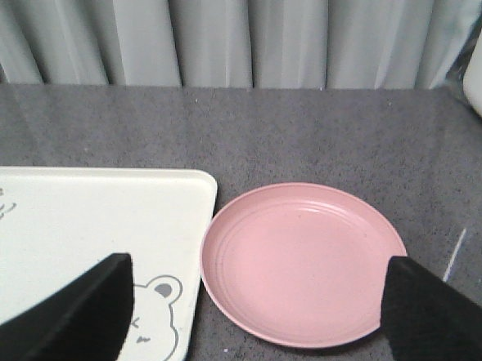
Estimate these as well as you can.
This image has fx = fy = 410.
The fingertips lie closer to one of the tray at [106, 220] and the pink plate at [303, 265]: the pink plate.
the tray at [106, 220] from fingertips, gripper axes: Left 6.6 inches, then down 5.2 inches, then forward 12.3 inches.
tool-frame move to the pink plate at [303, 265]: Right 1.8 inches, then down 6.0 inches, then forward 9.8 inches.
